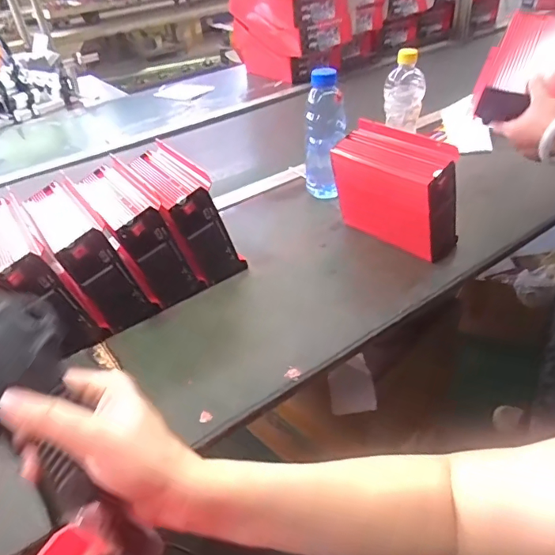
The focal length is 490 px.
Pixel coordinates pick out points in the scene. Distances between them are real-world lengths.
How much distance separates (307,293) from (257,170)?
2.103 ft

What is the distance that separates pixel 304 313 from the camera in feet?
2.033

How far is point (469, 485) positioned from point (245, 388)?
25.3 cm

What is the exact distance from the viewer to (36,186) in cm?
97.1

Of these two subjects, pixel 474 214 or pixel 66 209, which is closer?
pixel 66 209

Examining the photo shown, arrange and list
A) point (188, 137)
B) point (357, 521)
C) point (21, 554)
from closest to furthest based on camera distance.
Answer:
point (357, 521) < point (21, 554) < point (188, 137)

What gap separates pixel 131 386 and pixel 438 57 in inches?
58.68

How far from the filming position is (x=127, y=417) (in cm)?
30.3

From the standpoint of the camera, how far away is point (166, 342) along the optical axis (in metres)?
0.591

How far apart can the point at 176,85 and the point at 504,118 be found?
3.558 feet

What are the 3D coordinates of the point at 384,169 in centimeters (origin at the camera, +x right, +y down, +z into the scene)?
(13.8, -13.9, 62.6)

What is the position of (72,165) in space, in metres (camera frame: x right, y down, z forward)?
(-0.441, -0.241, 1.044)

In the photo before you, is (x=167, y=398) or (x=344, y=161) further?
(x=344, y=161)

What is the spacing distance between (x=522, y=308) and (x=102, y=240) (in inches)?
45.64

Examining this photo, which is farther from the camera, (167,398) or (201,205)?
(201,205)

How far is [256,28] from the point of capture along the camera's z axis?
4.284 feet

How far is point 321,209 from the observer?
2.748ft

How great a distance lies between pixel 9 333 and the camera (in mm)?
298

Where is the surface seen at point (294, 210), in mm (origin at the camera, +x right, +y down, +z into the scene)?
(29, -115, 839)

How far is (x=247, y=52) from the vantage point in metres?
1.416

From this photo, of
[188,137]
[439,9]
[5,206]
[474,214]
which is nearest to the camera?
[5,206]

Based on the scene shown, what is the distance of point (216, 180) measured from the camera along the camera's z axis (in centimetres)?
124.2

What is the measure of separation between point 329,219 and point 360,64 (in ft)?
3.151
